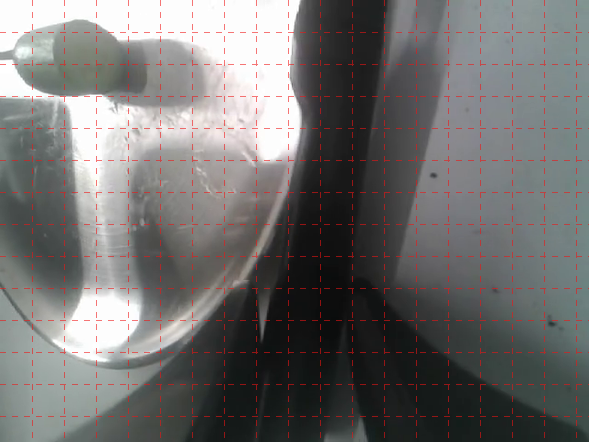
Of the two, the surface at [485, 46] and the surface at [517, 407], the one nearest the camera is the surface at [517, 407].
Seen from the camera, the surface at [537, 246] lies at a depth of 4.0 in.
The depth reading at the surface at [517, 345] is 4.1 in.
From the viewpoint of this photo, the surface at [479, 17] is 4.1 in away.
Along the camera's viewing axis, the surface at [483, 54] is 4.1 in out.
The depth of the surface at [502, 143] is 4.1 in.
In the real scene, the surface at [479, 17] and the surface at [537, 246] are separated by 2.1 in, point to point.
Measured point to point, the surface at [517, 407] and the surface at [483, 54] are 3.0 in apart.
